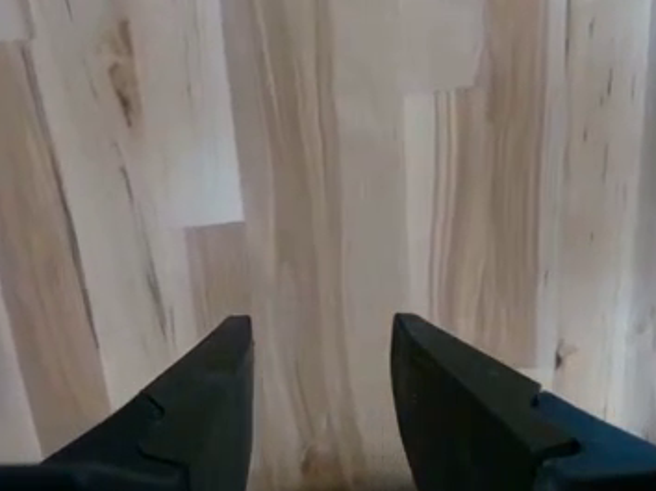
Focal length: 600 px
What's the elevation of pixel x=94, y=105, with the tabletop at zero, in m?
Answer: 0.000
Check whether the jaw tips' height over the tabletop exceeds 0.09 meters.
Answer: Yes
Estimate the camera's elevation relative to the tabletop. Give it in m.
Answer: 0.312
